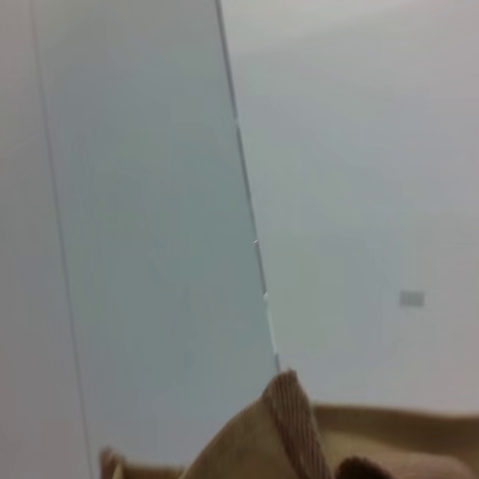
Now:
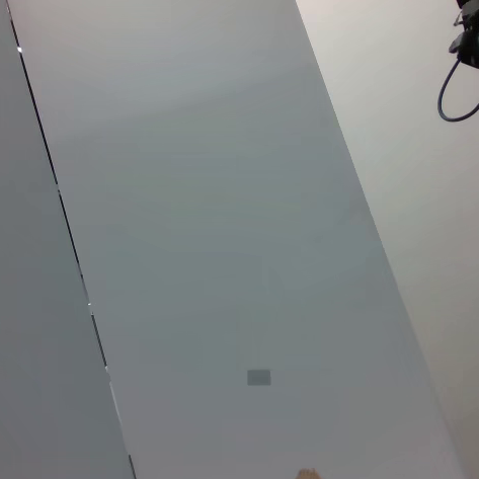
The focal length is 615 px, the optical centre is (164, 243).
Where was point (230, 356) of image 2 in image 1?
[384, 275]
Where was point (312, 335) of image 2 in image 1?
[473, 263]
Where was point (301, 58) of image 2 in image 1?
out of view
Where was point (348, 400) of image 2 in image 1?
out of view
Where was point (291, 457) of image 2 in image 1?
[435, 376]
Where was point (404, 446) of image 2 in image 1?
out of view
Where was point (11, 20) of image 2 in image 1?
out of view
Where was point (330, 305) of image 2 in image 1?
out of view
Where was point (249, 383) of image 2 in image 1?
[401, 302]
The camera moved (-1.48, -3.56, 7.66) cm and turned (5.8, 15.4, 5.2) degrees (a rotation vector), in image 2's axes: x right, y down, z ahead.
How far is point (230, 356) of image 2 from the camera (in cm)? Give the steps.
In image 1: (384, 275)
Lens distortion: small
Without the rotation = (384, 275) rotated by (-5.8, -15.4, -5.2) degrees = (216, 323)
Parallax in y = 323 - 356 = -33 px
Pixels from centre = 323 - 243 = 80 px
Depth = (focal length · move down - pixels from centre · move ahead) / parallax = (615 · (-3.56) - 80 · 7.66) / (-33) = (-2189.4 - 612.8) / (-33) = -2802.2 / (-33) = 84.9 cm
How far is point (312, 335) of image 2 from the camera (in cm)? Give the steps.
In image 1: (473, 263)
Lens distortion: small
Without the rotation = (473, 263) rotated by (-5.8, -15.4, -5.2) degrees = (291, 303)
Parallax in y = 303 - 335 = -32 px
Pixels from centre = 303 - 243 = 60 px
Depth = (focal length · move down - pixels from centre · move ahead) / parallax = (615 · (-3.56) - 60 · 7.66) / (-32) = (-2189.4 - 459.6) / (-32) = -2649 / (-32) = 82.8 cm
